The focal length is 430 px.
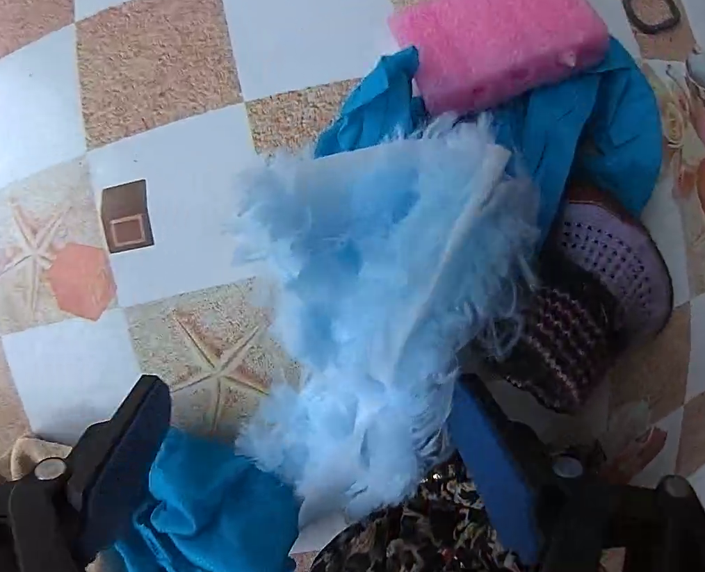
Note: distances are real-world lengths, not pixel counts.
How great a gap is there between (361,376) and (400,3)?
140mm

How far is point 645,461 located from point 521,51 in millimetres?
217

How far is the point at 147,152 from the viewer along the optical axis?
0.138m

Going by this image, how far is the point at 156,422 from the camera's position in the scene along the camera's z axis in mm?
95

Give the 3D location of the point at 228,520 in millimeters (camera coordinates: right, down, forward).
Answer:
(-36, 73, 114)

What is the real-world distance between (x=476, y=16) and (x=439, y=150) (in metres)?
0.058

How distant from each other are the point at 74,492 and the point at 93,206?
0.378 feet

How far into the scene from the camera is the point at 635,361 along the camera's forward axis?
0.173m

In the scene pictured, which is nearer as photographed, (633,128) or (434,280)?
(434,280)

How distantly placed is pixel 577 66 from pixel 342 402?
128 millimetres

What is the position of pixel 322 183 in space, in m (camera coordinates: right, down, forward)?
(-0.007, -0.024, 0.097)

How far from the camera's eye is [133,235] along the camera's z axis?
14.2cm

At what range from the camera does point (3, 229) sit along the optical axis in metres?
0.133

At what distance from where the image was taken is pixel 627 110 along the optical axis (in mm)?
123

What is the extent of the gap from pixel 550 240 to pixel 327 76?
0.097 metres

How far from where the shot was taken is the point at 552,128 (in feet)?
0.400

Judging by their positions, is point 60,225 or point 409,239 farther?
point 60,225

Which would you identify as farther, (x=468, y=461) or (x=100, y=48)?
(x=100, y=48)

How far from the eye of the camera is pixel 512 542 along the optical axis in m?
0.067

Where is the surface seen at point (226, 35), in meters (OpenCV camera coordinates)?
(-0.046, -0.095, 0.136)

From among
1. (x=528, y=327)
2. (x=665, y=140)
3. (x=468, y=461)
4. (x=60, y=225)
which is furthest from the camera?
(x=665, y=140)

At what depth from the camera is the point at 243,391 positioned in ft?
0.502

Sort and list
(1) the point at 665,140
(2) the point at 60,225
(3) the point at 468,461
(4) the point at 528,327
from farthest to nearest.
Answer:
(1) the point at 665,140 → (2) the point at 60,225 → (4) the point at 528,327 → (3) the point at 468,461
